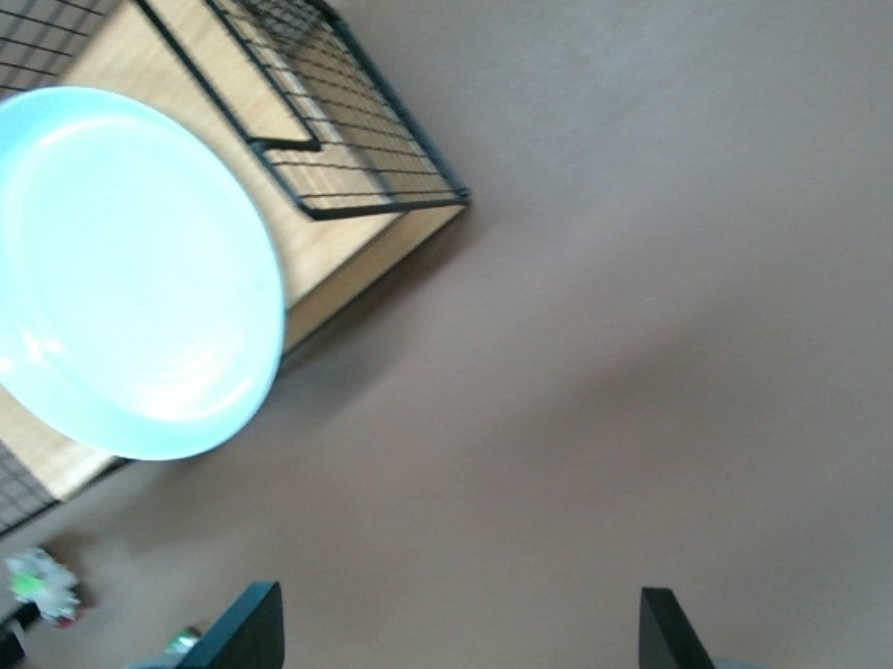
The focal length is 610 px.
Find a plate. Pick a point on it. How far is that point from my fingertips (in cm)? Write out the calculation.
Where the fingertips would meet: pixel (467, 600), depth ≈ 16.4 cm
Plate: pixel (126, 267), depth ≈ 31.5 cm
Ahead = object depth - fingertip depth = 31.5 - 16.4 = 15.1 cm
Right of the fingertips ≈ -18.8 cm
Down from the fingertips ≈ -11.8 cm
Straight-line distance = √(ahead² + right² + down²) = √(15.1² + (-18.8)² + (-11.8)²) = 26.8 cm
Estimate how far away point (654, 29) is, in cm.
39.2
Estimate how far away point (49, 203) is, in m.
0.305
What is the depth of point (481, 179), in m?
0.439
